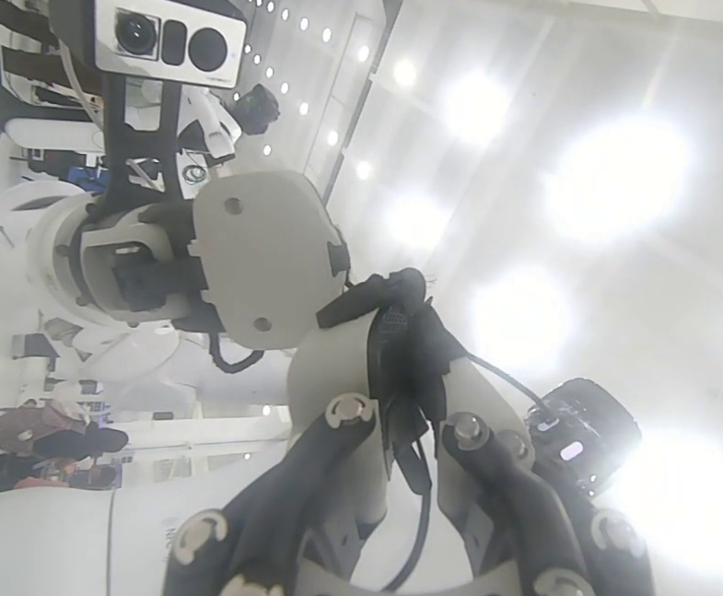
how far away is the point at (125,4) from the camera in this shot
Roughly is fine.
It's 171 millimetres away.

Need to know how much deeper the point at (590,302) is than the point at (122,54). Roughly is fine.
About 3458 millimetres further away.

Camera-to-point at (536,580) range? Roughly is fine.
Close to 58 millimetres.

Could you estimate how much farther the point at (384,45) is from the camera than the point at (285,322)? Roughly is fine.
Something like 5571 millimetres.

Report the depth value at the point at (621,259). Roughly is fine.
The depth is 3460 millimetres.

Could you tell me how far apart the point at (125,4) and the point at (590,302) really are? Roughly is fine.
Close to 4160 millimetres.

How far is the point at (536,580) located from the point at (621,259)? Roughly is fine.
4157 millimetres or so.

